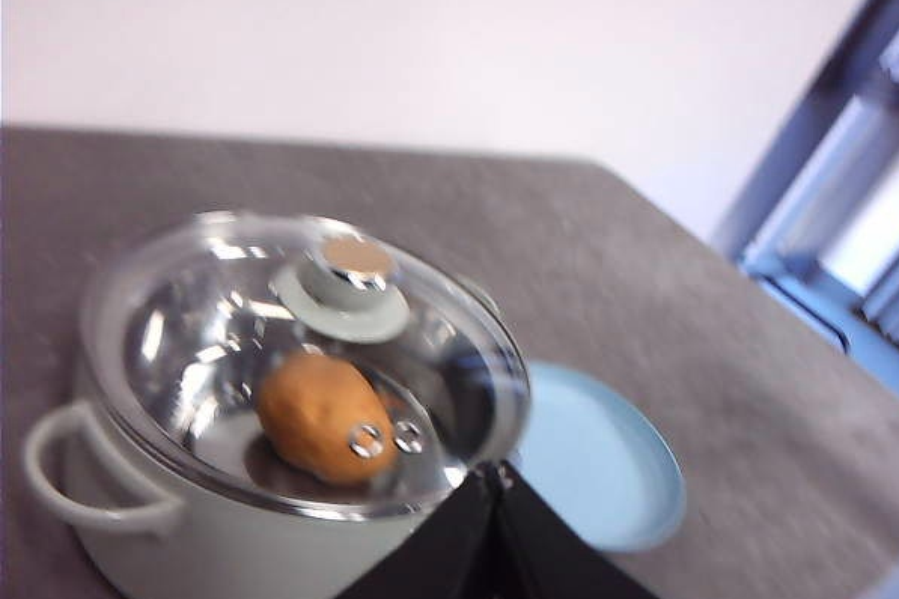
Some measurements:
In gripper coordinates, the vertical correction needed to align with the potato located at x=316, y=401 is 9.6 centimetres down.
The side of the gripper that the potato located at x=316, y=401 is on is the left.
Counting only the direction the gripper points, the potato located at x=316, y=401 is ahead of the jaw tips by 24.2 centimetres.
